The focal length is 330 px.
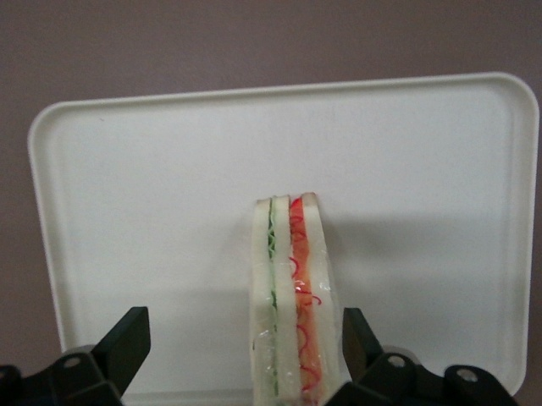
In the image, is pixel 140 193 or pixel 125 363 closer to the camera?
pixel 125 363

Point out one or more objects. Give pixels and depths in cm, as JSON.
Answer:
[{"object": "tray", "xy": [153, 187], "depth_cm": 25.9}, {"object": "sandwich", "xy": [288, 296], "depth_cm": 20.0}]

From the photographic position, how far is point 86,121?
25.3cm

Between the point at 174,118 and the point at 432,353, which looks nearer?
the point at 174,118

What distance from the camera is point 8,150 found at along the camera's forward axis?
261 mm

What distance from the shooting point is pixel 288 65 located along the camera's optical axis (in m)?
0.245

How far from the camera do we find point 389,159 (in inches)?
9.89

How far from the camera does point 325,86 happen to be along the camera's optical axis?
24.4 cm

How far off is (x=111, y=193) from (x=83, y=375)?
0.617 ft

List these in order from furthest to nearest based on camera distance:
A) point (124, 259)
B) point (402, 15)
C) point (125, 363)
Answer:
point (124, 259) > point (402, 15) > point (125, 363)

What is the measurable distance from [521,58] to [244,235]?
24.4cm

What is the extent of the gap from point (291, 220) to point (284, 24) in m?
0.145

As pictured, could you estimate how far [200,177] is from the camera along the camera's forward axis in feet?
0.844

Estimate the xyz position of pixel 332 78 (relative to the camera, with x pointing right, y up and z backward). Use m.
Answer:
(0.044, 0.097, -0.245)

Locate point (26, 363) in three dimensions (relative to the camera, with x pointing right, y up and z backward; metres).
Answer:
(-0.215, -0.136, -0.286)

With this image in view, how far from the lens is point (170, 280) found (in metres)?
0.270

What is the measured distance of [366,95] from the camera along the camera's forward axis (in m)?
0.245

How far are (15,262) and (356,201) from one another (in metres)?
0.285
